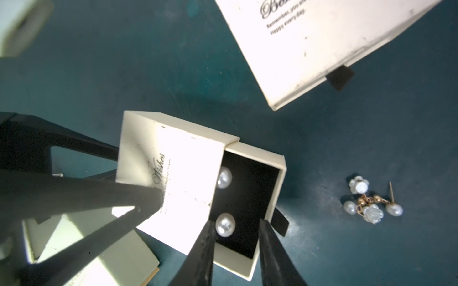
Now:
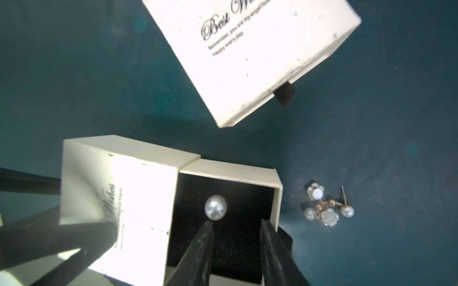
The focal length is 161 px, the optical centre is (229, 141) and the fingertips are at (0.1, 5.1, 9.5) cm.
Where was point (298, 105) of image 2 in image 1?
[348, 93]
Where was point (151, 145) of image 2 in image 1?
[195, 124]
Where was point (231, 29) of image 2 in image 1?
[292, 6]
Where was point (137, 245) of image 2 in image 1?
[179, 212]
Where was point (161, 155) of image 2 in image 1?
[206, 133]
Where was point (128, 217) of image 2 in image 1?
[174, 187]
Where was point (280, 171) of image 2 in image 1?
[320, 160]
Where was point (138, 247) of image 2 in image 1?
[179, 213]
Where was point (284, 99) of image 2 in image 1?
[341, 83]
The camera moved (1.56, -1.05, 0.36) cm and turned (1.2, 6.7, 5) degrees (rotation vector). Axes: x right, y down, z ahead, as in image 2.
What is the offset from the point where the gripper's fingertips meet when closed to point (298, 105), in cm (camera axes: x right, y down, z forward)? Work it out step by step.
Same point in image 1: (348, 93)
Lens distortion: small
Corrected for the turn = (348, 93) rotated by (-1.2, -6.7, -5) degrees = (317, 91)
Disparity in x = 317 - 298 = 19 px
Pixels from centre = 317 - 229 = 88 px
Depth = (focal length · move right - pixels from centre · move ahead) / disparity = (161 · 1.56 - 88 · 0.36) / 19 = (251.16 - 31.68) / 19 = 219.48 / 19 = 11.6 cm
Right of the camera ≈ 4.9 cm
Down from the camera ≈ -2.4 cm
Offset = (right, down, depth) - fingertips = (4.9, -2.4, 11.6) - (0.1, 5.1, 9.5) = (4.8, -7.5, 2.1) cm
Is that point where the fingertips would close? no
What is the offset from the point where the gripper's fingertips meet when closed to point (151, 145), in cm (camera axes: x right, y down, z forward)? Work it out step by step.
Same point in image 1: (195, 124)
Lens distortion: small
Corrected for the turn = (195, 124) rotated by (-1.2, -6.7, -5) degrees = (174, 131)
Disparity in x = 174 - 151 = 23 px
Pixels from centre = 174 - 229 = -55 px
Depth = (focal length · move right - pixels from centre · move ahead) / disparity = (161 · 1.56 - (-55) · 0.36) / 23 = (251.16 - (-19.8)) / 23 = 270.96 / 23 = 11.8 cm
Right of the camera = (x - centre x) · depth / focal length = (151 - 229) · 11.8 / 161 = -5.7 cm
Down from the camera = (y - centre y) · depth / focal length = (145 - 141) · 11.8 / 161 = 0.3 cm
Offset = (right, down, depth) - fingertips = (-5.7, 0.3, 11.8) - (0.1, 5.1, 9.5) = (-5.8, -4.8, 2.3) cm
Is that point where the fingertips would close? no
